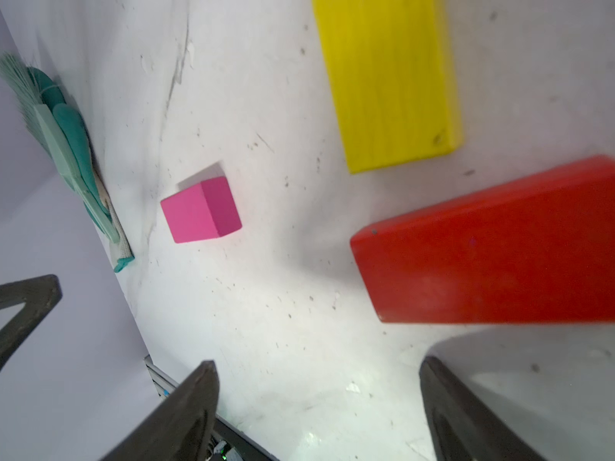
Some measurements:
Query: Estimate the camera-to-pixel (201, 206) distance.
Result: 137 millimetres
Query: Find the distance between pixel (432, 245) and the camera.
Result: 71 millimetres
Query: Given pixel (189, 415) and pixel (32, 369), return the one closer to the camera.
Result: Pixel (189, 415)
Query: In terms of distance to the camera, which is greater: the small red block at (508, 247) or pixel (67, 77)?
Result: Pixel (67, 77)
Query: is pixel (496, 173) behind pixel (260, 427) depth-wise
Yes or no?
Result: No
